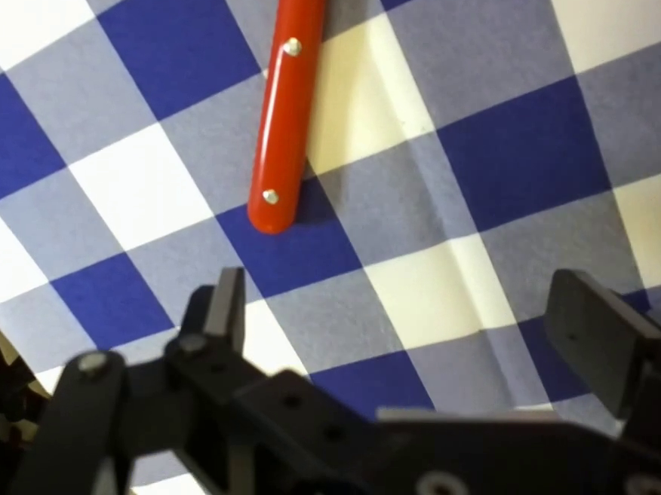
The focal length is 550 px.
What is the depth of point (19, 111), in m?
0.215
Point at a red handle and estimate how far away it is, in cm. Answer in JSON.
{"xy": [298, 32], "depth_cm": 17.4}
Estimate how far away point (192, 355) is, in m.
0.112
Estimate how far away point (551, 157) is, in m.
0.186
